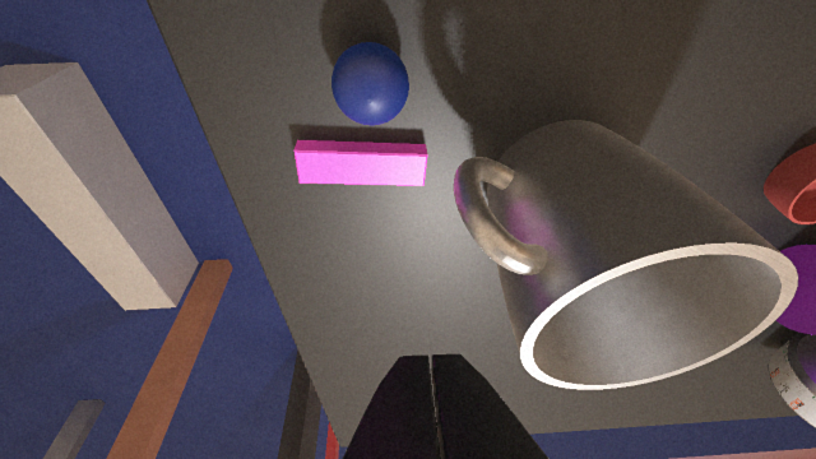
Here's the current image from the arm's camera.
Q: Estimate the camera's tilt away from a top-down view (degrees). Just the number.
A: 42
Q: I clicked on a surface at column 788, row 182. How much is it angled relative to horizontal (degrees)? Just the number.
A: 87
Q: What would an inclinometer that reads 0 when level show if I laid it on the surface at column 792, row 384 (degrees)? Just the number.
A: 84
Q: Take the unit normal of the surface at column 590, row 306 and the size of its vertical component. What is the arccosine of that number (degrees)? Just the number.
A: 86
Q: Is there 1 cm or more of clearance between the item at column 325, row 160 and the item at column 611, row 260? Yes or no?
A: Yes.
